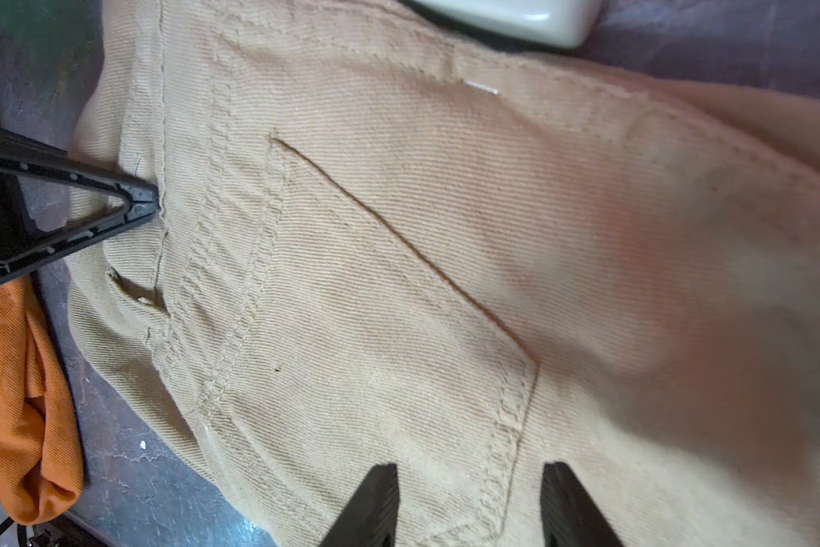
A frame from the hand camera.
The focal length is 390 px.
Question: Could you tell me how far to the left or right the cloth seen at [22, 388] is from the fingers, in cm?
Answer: Left by 36.9 cm

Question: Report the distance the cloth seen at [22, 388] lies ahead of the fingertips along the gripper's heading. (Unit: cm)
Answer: 17.8 cm

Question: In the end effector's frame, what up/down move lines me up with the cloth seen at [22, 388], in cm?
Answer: Down by 13.6 cm

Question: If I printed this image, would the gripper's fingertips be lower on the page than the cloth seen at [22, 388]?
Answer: Yes

